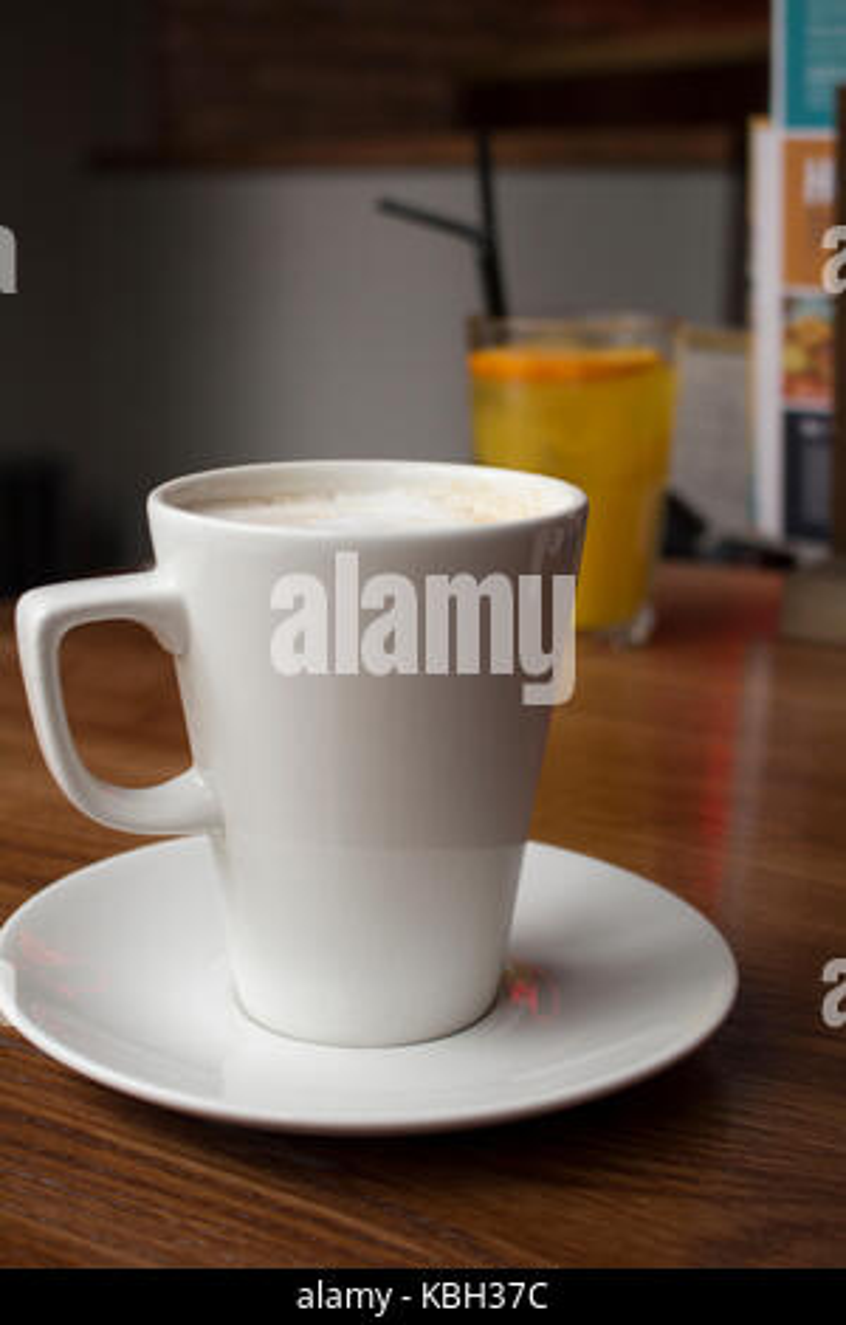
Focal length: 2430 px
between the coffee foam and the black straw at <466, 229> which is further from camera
the black straw
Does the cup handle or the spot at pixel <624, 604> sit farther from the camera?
the spot at pixel <624, 604>
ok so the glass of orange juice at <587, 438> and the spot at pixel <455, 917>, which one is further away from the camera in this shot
the glass of orange juice at <587, 438>
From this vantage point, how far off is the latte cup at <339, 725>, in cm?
45.0 cm
